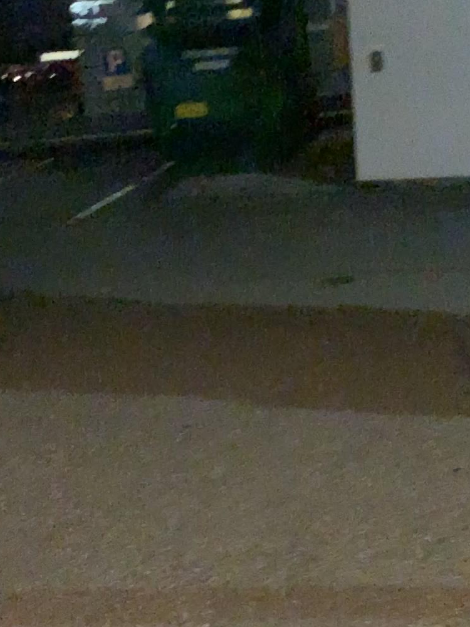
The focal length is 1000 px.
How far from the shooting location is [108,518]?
11.6 feet

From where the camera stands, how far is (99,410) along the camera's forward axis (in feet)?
15.8

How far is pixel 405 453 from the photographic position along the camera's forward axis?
392 cm

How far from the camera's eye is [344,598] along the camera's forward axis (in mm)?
2831

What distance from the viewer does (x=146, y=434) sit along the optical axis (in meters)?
4.40

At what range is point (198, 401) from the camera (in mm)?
4834

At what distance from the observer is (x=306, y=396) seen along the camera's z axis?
4.76 meters
